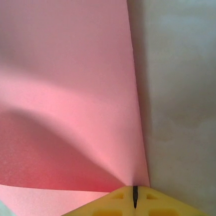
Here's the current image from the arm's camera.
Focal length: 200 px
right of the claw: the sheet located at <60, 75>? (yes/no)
No.
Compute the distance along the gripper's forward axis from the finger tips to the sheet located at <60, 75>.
Roughly 0.017m.
